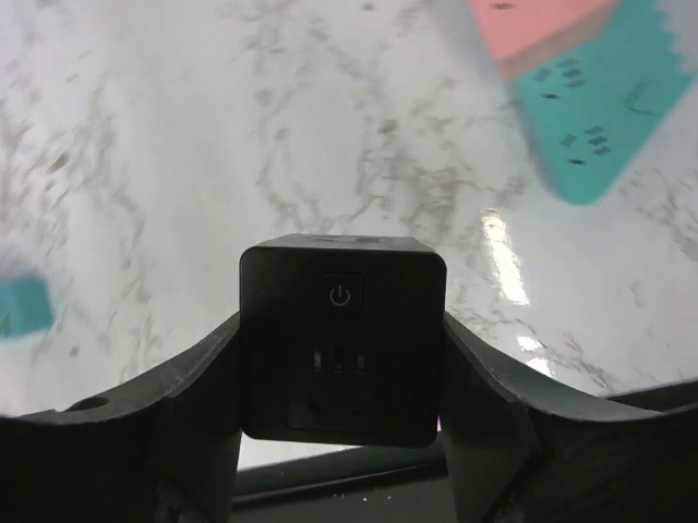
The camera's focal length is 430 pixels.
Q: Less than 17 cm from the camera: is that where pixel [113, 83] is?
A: No.
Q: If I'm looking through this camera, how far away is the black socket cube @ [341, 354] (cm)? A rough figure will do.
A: That's 12 cm.
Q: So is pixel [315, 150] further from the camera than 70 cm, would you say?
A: No.
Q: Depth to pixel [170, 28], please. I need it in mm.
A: That's 326 mm.
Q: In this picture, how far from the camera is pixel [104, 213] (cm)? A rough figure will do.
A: That's 36 cm.
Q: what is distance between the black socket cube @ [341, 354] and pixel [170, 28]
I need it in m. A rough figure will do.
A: It's about 0.32 m.
